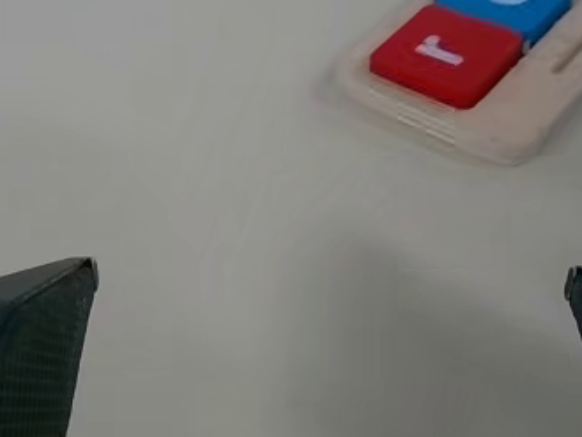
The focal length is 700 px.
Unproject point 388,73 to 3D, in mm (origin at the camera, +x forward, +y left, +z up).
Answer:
(198, -27, 41)

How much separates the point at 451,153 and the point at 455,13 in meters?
0.049

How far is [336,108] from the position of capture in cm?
20.1

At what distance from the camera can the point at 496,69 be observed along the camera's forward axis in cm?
18.9

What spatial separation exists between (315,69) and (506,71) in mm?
56

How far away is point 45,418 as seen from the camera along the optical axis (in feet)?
0.261

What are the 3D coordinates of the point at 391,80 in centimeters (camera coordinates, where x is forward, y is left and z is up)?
(20.0, -2.8, 3.9)

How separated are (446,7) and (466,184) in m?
0.063

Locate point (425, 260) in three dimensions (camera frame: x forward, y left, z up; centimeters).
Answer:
(15.7, -3.0, -1.0)

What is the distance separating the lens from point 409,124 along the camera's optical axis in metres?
0.190

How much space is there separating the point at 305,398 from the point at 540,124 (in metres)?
0.096

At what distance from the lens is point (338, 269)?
0.160 m

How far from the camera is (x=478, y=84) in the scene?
18.5 cm

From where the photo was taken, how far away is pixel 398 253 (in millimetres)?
160

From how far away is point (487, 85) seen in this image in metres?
0.187

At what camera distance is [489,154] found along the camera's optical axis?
17.8cm
